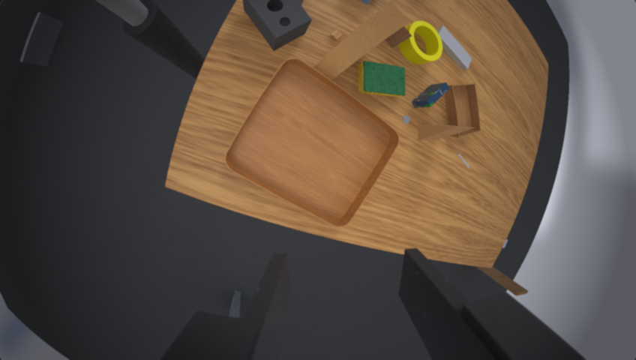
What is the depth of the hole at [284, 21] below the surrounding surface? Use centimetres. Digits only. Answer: 1.2
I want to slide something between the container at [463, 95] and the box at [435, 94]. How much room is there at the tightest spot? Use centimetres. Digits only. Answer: 3.7
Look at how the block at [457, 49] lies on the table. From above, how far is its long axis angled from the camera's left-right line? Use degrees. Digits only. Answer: 31
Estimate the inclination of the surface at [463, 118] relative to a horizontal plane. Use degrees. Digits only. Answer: 0
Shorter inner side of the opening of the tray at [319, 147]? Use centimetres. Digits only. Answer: 23.8
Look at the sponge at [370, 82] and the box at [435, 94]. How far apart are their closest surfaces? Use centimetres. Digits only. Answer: 4.0
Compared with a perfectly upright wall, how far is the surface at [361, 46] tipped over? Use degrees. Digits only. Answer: 37
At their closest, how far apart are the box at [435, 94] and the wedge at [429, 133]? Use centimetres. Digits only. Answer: 4.1
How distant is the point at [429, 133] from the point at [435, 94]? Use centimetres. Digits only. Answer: 8.9
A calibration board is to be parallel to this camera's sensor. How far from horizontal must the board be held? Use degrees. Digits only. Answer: 19
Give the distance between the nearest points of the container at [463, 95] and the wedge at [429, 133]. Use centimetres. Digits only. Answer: 4.3
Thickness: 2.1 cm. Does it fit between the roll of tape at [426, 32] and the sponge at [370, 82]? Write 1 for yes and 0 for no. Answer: 1
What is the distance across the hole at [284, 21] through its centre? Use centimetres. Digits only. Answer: 1.9
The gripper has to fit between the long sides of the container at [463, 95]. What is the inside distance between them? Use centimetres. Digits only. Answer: 9.8
